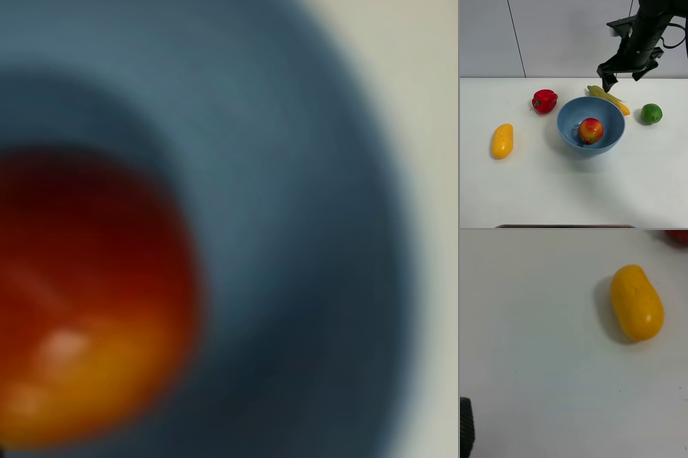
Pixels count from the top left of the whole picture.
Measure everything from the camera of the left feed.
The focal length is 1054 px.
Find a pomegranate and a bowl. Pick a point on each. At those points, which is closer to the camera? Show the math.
Pomegranate: pixel (35, 295), depth ≈ 23.7 cm
Bowl: pixel (340, 188), depth ≈ 26.5 cm
Depths: 23.7 < 26.5
Answer: pomegranate
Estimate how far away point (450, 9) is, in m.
0.31
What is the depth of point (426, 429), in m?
0.33
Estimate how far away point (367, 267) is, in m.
0.26
